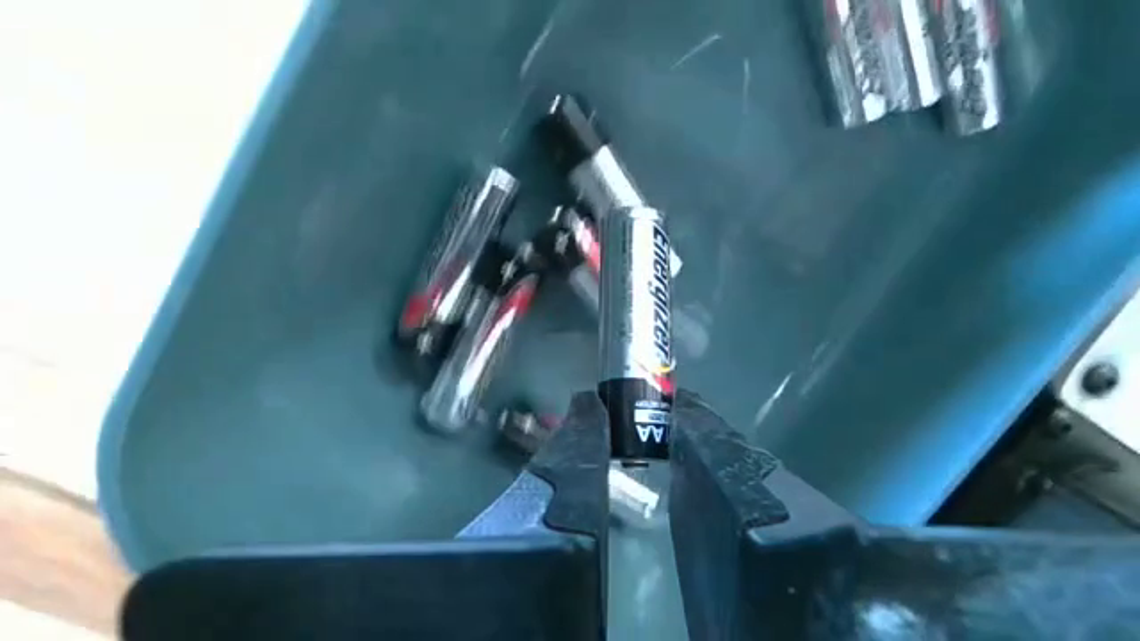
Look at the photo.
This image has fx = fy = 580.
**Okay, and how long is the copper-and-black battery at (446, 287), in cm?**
5.5 cm.

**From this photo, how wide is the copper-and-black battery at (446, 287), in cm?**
1.3 cm.

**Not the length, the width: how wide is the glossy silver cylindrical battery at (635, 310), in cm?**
1.4 cm.

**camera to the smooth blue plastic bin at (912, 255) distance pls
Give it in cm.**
16.0 cm.

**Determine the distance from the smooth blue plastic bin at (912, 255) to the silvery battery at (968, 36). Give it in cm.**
5.5 cm.

